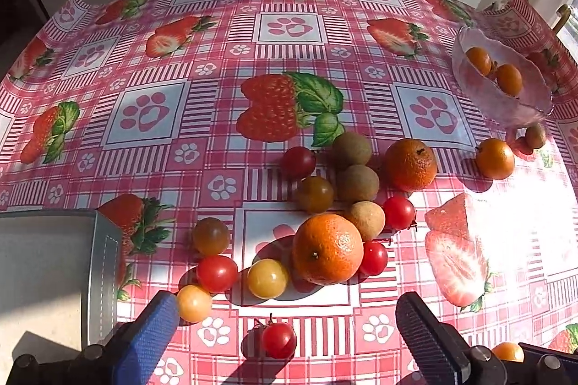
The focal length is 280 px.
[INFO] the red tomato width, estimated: 20 millimetres
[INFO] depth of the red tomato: 144 millimetres
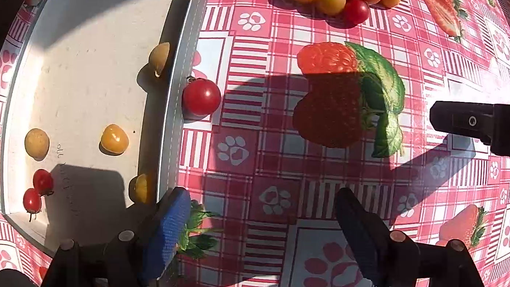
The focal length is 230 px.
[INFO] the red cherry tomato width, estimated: 25 millimetres
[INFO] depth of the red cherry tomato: 131 millimetres
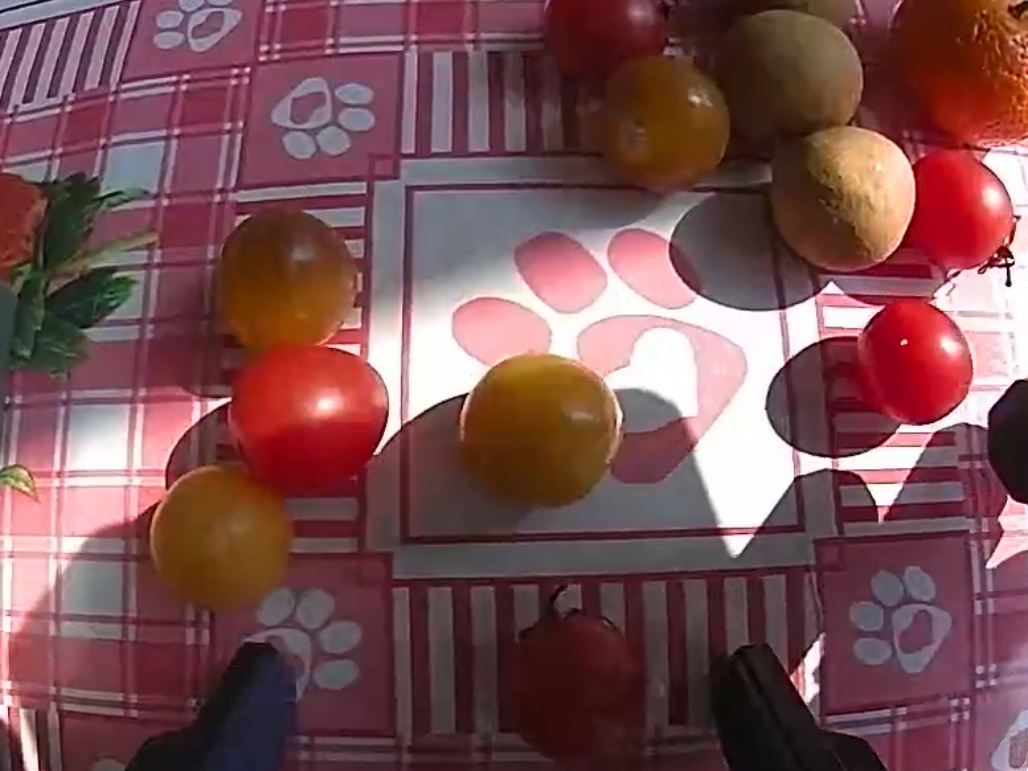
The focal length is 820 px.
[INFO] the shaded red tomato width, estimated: 22 millimetres
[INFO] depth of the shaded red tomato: 111 millimetres
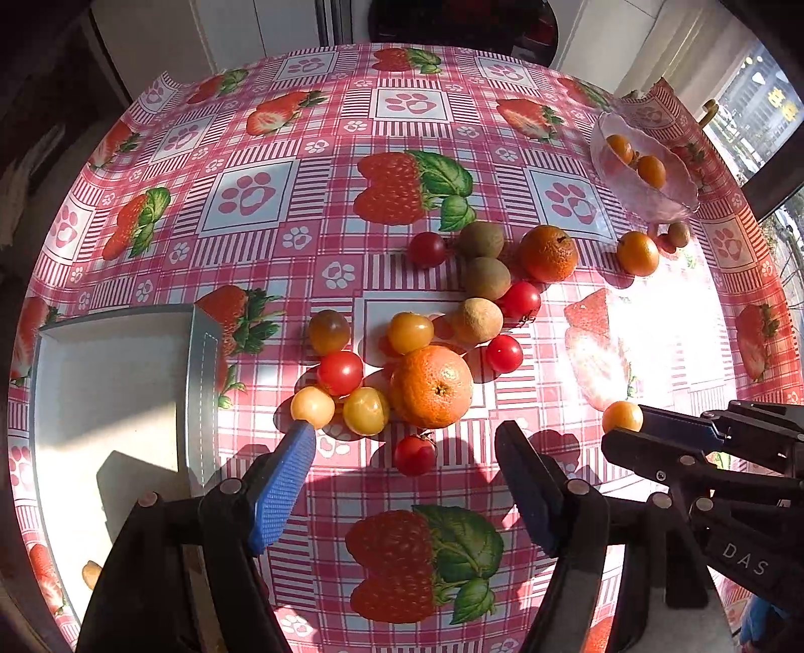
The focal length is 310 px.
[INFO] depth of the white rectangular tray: 135 millimetres
